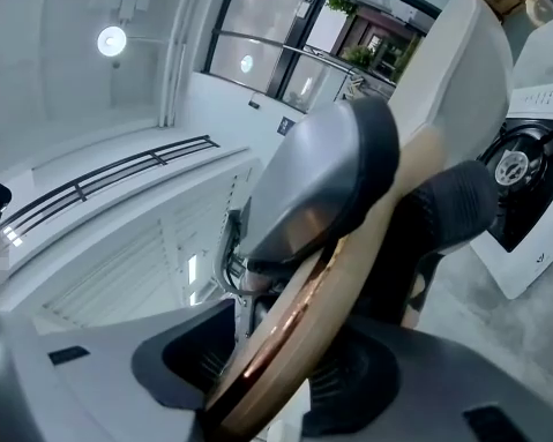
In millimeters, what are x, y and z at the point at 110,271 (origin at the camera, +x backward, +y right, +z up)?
(-1674, -2141, -671)

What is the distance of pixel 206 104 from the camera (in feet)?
10.159

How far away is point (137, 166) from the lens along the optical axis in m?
2.109

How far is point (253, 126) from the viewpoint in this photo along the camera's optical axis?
2984 millimetres

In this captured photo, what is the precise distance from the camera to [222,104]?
298.6cm

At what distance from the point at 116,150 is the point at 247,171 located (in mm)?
2564

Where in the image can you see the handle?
[296,327]

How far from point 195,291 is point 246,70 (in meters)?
5.718

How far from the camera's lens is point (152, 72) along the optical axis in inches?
105.90

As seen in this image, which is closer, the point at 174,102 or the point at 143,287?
the point at 143,287

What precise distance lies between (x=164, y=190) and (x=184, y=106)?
2882 mm

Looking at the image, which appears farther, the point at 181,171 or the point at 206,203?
the point at 206,203

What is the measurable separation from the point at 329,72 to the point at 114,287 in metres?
4.617

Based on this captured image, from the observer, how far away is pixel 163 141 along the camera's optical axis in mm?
2926

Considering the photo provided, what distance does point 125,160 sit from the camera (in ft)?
6.739

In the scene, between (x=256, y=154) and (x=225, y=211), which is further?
(x=225, y=211)

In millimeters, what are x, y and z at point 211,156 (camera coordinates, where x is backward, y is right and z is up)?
(-2485, -987, 997)

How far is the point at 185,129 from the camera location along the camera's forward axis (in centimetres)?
358.7
